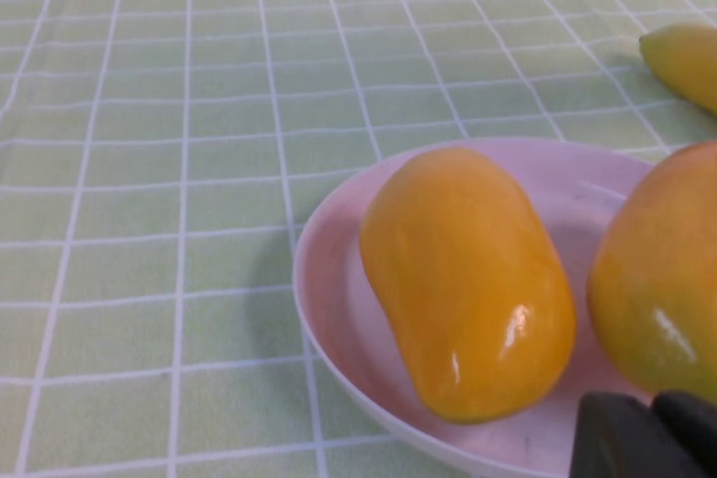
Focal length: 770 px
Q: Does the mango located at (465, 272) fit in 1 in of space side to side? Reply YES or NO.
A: NO.
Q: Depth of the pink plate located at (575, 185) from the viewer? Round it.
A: Close to 36 cm.
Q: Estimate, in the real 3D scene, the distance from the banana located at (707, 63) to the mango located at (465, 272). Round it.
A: Looks like 26 cm.
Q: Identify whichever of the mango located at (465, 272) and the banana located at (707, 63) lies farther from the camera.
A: It's the banana.
